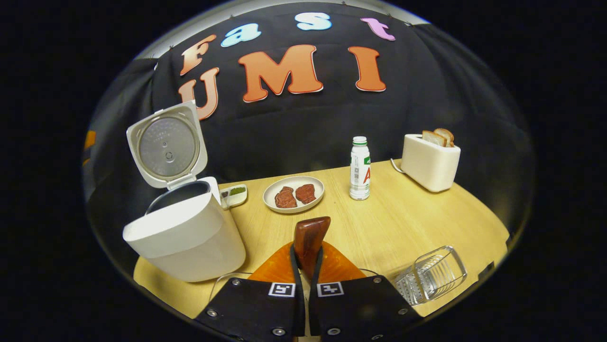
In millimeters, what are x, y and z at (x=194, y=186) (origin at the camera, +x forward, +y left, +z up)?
(342, 308, -40)

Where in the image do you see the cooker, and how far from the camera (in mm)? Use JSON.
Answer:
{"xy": [187, 232], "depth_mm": 145}

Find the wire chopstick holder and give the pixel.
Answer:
(429,275)

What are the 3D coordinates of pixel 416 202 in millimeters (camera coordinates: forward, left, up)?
(352, -330, -93)

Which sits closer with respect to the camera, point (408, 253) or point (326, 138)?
point (408, 253)

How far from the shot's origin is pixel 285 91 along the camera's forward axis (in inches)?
22.74

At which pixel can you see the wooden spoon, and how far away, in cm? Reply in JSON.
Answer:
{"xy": [311, 233], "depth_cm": 10.2}

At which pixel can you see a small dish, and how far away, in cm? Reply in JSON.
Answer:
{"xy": [233, 194], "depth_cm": 57.9}

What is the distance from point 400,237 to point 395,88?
0.74 metres

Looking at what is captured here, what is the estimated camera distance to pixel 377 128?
2.135ft

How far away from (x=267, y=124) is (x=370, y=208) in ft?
1.89

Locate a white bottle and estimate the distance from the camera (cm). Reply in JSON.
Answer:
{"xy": [360, 168], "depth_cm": 39.2}

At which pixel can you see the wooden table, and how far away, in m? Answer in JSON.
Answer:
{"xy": [403, 223], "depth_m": 0.296}

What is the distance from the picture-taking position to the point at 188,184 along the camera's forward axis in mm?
336

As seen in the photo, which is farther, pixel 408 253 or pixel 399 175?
pixel 399 175

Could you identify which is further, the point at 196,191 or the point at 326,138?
the point at 326,138

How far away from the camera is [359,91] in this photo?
570mm

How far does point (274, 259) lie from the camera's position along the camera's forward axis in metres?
0.10

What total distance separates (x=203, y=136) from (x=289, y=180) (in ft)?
1.82

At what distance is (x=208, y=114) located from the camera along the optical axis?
2.017 feet

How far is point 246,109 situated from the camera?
0.61 meters

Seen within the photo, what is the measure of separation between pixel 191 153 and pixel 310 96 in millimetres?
536

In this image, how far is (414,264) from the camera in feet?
0.59
